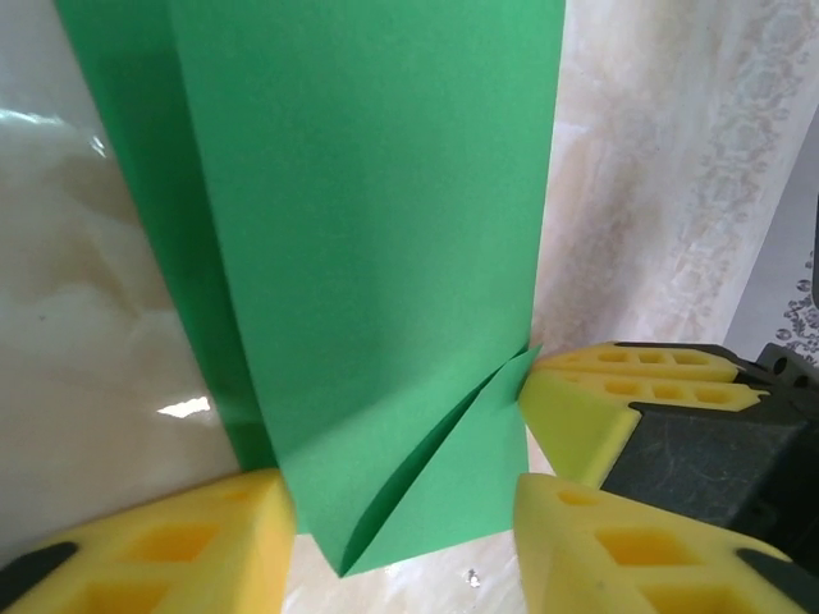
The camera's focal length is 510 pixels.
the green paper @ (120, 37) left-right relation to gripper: left
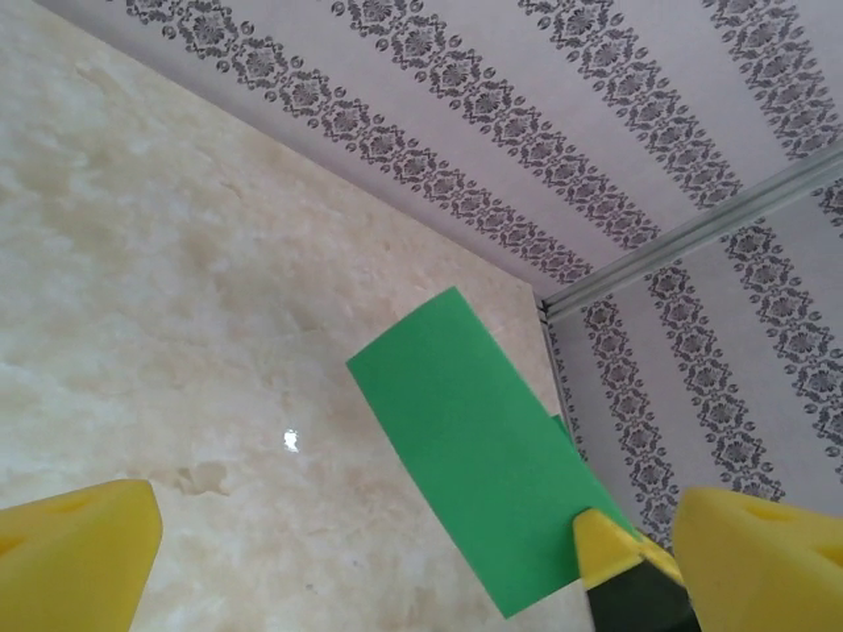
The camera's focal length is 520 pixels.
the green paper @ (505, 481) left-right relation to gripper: right
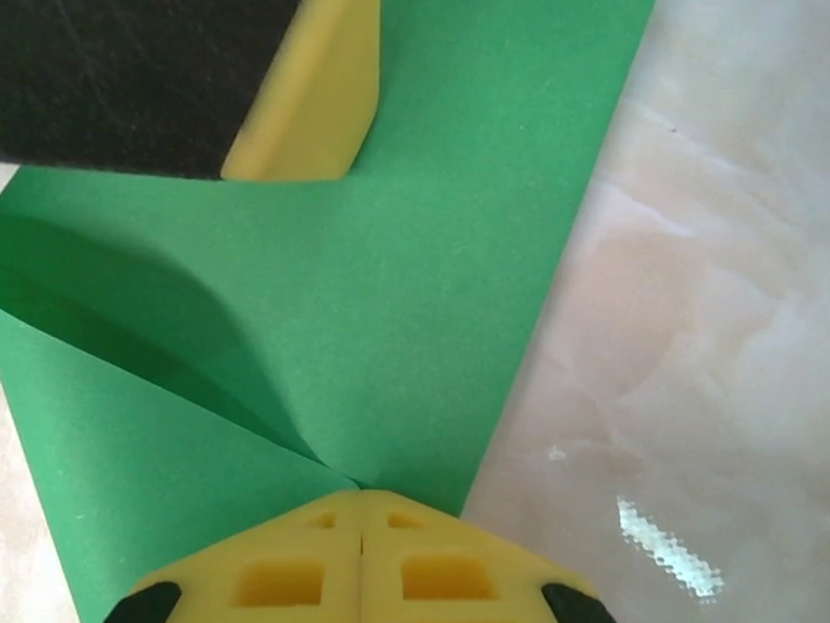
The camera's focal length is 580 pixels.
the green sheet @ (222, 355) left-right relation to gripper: left
